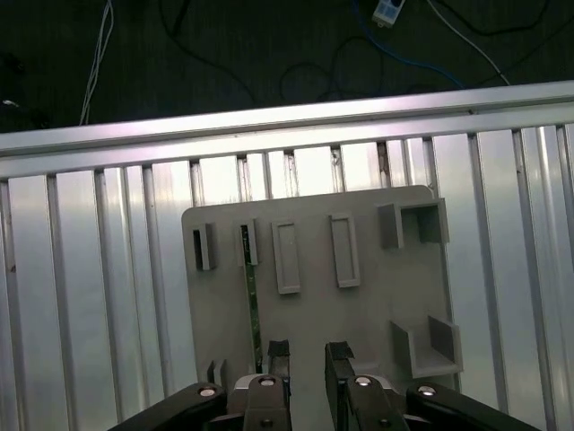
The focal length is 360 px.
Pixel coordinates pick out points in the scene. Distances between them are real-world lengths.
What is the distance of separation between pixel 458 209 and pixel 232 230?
0.192 meters

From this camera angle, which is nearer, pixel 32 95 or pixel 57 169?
pixel 57 169

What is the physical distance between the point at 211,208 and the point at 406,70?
109.6cm

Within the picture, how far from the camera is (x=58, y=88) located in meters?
1.137

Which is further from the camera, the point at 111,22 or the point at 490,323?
the point at 111,22

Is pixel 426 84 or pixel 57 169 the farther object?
pixel 426 84

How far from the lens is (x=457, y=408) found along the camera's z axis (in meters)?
0.099

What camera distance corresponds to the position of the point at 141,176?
0.969 ft

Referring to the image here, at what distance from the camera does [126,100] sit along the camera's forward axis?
1135mm

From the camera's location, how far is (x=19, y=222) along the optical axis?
29.1 cm

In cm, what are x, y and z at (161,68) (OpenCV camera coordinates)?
(-40.5, -48.9, 114.0)

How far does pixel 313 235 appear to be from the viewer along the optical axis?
0.288 metres

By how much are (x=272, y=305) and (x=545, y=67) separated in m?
1.387

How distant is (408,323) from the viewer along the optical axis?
289 millimetres

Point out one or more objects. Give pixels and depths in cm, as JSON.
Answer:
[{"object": "grey fixture plate", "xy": [395, 295], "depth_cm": 29.0}]

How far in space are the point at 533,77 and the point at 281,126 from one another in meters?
1.273

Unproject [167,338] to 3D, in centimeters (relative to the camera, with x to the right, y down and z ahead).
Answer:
(-9.9, 9.9, 29.3)

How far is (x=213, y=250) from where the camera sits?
0.925 ft
